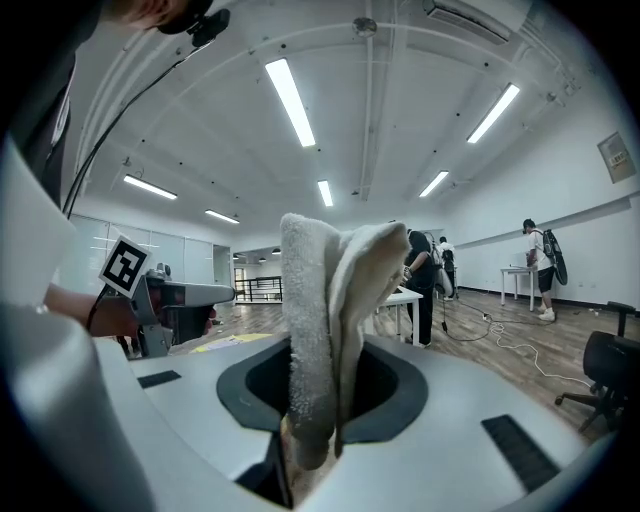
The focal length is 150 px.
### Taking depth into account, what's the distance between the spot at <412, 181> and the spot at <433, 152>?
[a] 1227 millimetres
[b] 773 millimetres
[a]

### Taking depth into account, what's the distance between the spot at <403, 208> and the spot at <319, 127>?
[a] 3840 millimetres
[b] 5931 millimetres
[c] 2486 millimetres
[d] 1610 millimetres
[a]

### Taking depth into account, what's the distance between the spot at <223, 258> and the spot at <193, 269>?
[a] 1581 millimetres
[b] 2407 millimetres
[a]

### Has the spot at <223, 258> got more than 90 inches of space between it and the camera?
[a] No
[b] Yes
[b]

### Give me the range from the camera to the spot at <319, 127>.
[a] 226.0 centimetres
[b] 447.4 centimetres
[a]

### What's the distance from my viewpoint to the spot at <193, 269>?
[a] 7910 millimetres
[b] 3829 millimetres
[b]

